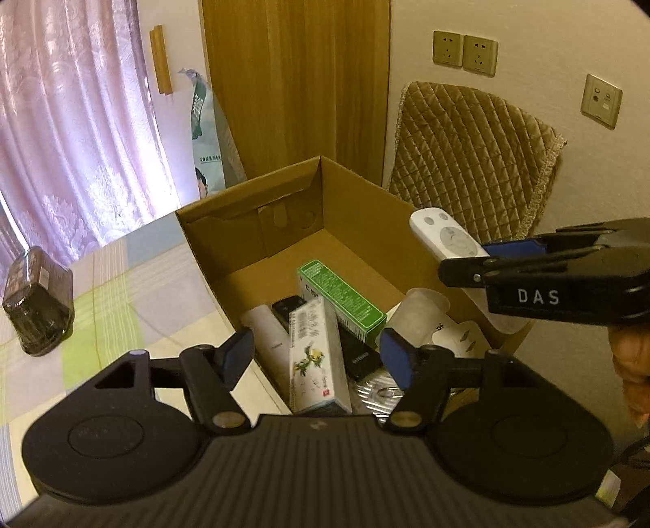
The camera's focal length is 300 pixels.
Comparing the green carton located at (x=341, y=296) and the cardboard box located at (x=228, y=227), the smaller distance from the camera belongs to the green carton.
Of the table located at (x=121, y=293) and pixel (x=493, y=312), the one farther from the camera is the table located at (x=121, y=293).
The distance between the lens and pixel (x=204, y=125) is 0.352 m.
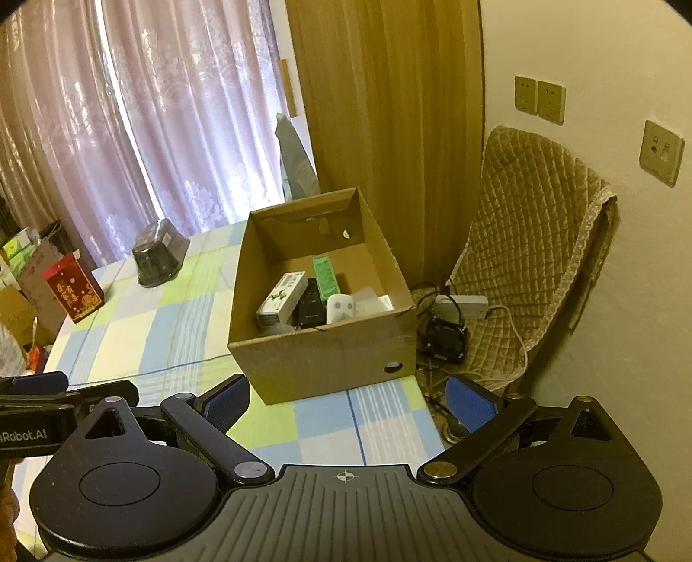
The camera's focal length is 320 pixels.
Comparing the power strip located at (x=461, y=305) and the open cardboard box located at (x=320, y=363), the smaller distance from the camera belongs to the open cardboard box.
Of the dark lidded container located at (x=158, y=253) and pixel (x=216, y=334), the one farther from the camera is the dark lidded container located at (x=158, y=253).
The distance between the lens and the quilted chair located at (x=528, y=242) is 0.658 m.
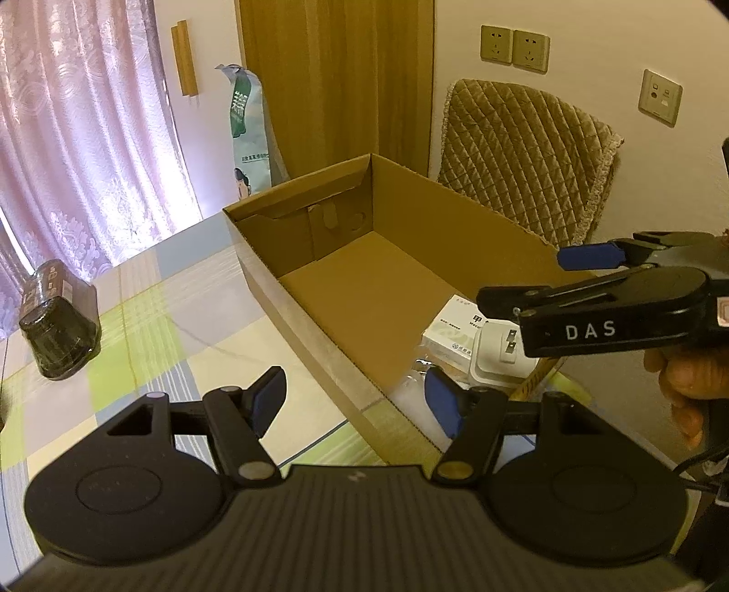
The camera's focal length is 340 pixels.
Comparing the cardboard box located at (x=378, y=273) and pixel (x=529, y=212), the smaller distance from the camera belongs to the cardboard box located at (x=378, y=273).
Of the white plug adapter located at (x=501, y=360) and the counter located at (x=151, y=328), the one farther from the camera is the counter.
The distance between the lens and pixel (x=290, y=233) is 0.416 m.
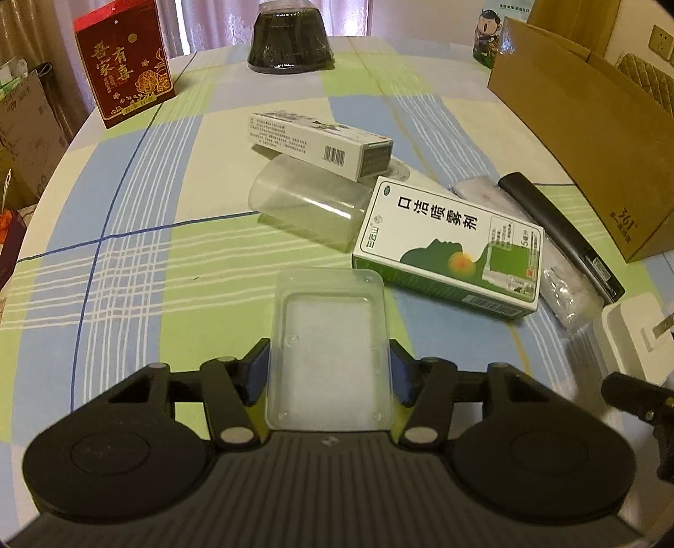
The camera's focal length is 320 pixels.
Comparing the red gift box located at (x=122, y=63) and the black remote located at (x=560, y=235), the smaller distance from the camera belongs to the black remote.
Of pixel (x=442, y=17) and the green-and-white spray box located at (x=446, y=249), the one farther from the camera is pixel (x=442, y=17).
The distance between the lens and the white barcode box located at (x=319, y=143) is 0.207 m.
